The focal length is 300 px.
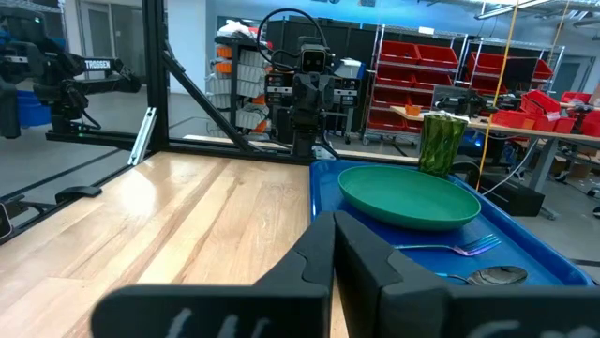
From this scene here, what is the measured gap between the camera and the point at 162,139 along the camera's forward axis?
73.6 cm

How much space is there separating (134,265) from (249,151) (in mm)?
437

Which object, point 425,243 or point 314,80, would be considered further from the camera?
point 314,80

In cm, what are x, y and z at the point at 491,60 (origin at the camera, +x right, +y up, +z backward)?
(227.3, 130.1, -356.9)

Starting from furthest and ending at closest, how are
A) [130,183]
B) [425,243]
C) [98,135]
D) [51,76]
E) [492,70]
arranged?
[492,70], [98,135], [51,76], [130,183], [425,243]

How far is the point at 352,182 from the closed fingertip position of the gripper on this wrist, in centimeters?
50.0

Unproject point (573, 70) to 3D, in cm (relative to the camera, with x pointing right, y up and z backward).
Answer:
(386.6, 140.7, -425.9)

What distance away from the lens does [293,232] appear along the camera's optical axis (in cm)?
45.2

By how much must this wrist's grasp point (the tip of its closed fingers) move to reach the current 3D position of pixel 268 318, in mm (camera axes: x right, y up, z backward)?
(-14, 1, 73)

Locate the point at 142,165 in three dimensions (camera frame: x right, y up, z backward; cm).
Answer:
(-33.6, 1.0, -64.6)

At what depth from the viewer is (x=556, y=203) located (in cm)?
288.4

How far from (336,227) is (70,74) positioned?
2.809ft

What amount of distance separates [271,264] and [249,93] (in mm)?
2484

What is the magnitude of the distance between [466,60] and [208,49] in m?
3.617

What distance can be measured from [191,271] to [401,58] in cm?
377.4

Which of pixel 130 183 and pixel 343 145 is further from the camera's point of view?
pixel 343 145

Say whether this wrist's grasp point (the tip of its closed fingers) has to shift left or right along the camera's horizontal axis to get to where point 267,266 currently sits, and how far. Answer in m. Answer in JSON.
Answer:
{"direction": "left", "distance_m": 0.050}

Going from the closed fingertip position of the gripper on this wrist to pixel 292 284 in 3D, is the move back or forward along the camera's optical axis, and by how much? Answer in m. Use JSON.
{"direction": "back", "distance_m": 0.052}

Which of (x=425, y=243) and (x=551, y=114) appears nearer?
(x=425, y=243)

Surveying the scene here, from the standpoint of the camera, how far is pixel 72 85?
71.1cm

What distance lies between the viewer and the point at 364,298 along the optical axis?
0.068m

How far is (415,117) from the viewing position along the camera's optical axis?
2317 millimetres

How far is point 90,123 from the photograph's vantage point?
84.0 centimetres

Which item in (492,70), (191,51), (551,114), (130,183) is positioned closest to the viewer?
(130,183)

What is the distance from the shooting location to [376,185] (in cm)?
62.3

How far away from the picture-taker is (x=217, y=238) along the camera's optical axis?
41.9cm

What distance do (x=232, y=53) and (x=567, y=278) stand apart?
8.729ft
